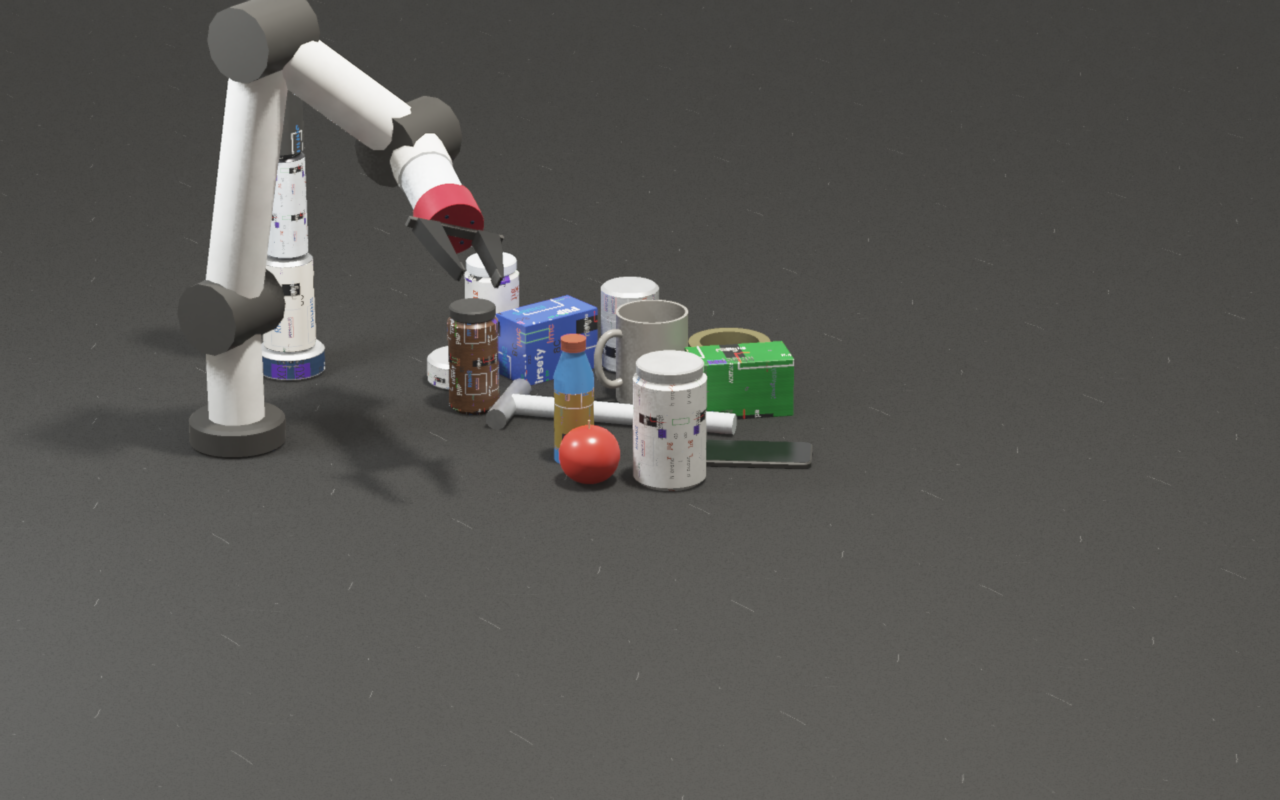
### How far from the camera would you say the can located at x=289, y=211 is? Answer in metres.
4.17 m

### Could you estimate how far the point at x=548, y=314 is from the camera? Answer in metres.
4.23 m

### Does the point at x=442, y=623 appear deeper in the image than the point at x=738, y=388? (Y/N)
N

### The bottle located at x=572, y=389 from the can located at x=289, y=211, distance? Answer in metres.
0.48 m

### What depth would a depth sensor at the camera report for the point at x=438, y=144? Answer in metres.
3.91 m

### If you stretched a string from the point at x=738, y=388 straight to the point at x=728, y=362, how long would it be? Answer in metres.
0.04 m

